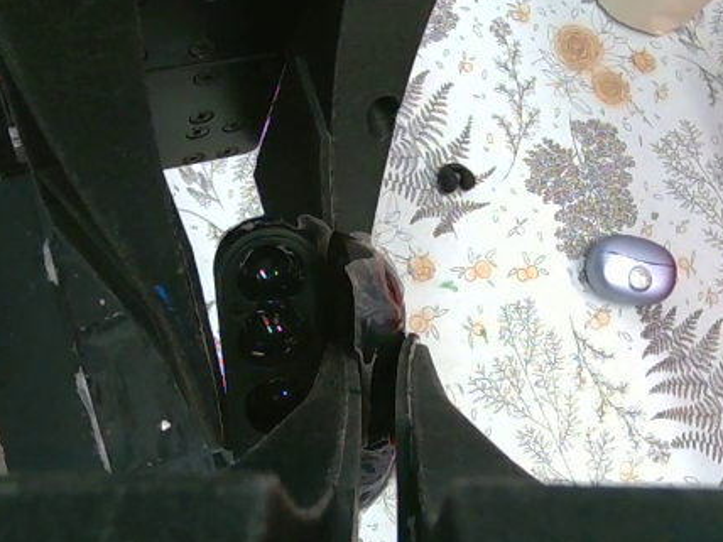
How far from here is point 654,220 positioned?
49.0 centimetres

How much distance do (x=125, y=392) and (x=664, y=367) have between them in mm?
370

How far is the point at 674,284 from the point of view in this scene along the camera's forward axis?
45.7 centimetres

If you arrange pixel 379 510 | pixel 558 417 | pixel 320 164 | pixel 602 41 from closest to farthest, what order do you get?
pixel 379 510, pixel 320 164, pixel 558 417, pixel 602 41

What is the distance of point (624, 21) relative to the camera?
1.687ft

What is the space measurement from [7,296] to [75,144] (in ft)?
1.191

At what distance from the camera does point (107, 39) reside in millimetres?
105

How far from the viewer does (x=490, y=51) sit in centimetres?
50.4

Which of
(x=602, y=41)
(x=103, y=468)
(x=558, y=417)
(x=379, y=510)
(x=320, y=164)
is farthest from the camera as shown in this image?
(x=602, y=41)

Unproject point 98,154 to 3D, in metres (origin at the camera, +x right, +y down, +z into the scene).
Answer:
(-0.047, -0.021, 0.119)

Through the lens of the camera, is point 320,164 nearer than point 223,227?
Yes

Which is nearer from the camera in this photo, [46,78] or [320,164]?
[46,78]

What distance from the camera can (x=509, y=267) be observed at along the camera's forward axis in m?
0.470

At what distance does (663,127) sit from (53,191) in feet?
1.559

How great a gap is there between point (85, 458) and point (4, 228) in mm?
158

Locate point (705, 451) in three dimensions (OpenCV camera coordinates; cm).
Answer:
(24.4, 12.8, 45.8)

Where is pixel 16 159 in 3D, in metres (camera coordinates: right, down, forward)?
(-0.229, -0.074, 0.447)

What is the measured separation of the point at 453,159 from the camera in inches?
18.98

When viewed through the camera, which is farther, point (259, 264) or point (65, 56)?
point (259, 264)

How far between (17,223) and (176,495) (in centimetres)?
46.3

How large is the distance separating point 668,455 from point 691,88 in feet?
0.939

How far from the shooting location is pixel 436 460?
0.266 feet

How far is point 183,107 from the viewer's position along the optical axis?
15.8cm
